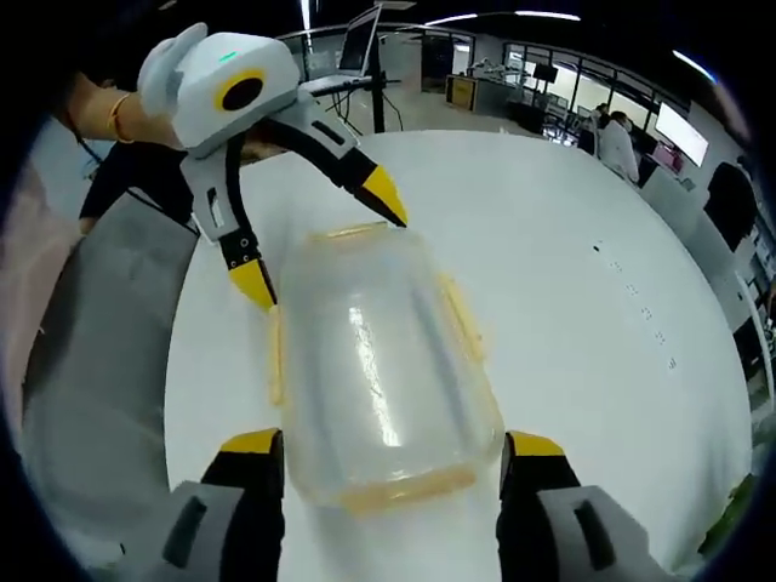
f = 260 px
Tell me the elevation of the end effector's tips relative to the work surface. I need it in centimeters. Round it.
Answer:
6 cm
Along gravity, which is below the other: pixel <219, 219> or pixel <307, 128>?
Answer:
pixel <219, 219>
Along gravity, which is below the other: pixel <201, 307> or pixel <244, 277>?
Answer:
pixel <201, 307>
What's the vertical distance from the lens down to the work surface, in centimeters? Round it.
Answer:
19 cm
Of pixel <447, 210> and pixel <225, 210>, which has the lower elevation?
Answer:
pixel <447, 210>
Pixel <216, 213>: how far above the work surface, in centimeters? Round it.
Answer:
13 cm
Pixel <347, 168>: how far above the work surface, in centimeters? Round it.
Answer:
12 cm
